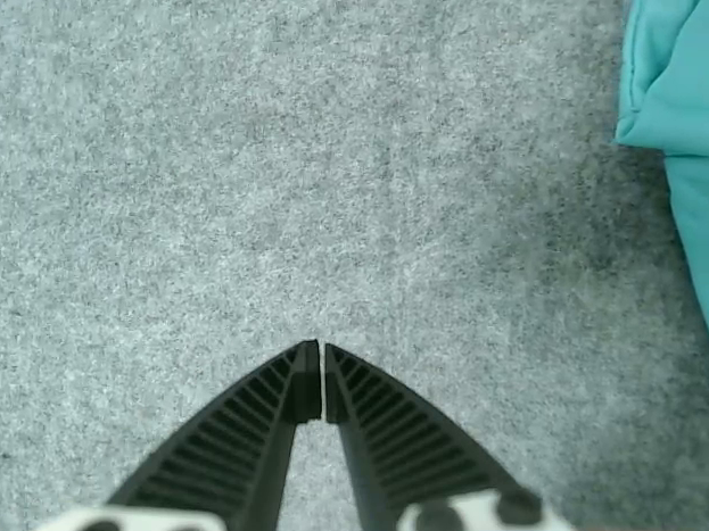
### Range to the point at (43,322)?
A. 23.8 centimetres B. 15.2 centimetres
A.

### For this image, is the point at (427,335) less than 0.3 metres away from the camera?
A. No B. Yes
B.

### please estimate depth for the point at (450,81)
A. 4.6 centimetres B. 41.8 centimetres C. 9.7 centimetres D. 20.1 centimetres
D.

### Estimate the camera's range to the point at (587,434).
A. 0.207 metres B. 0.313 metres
A.

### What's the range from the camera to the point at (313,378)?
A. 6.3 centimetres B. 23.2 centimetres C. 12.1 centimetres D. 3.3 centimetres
C.

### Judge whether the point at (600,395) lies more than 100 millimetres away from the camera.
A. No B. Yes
B.

